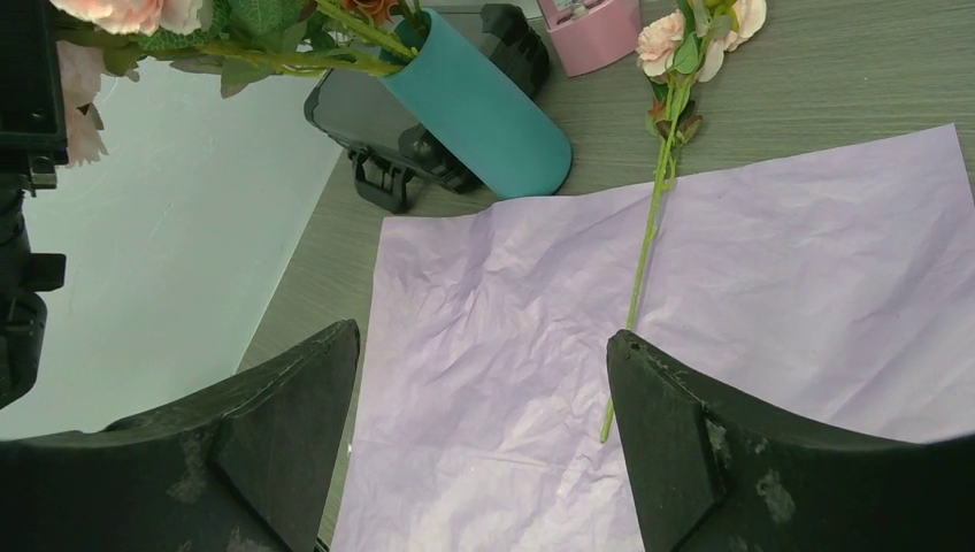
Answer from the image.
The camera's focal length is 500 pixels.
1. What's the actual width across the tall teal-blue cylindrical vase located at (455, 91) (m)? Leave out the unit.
0.086
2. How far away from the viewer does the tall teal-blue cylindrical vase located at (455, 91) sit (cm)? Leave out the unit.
43.0
